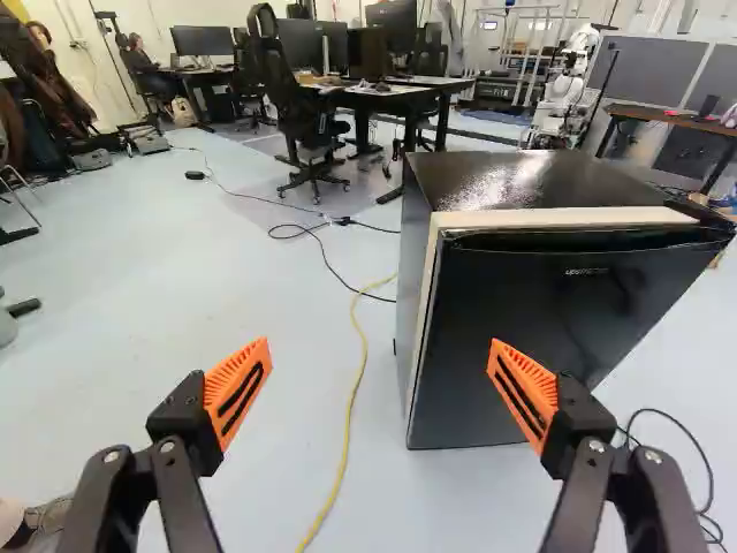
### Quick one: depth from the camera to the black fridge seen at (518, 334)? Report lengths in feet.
1.7

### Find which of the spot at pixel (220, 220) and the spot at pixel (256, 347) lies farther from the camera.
spot at pixel (220, 220)

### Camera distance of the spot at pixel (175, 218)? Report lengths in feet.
7.1

